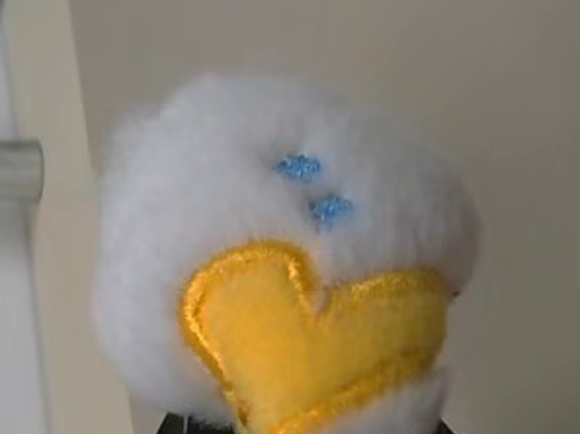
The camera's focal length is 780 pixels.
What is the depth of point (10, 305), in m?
0.648
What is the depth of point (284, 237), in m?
0.068
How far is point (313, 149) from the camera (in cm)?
7.2
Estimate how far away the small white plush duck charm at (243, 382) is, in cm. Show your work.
Actual span: about 3.0 cm
Edge pixels: (108, 352), (436, 425)
Apparent span = sqrt((436 - 108)^2 + (425 - 352)^2) = 336 px
Distance = focal length * actual span / apparent span = 780 * 3.0 / 336 = 7.0 cm
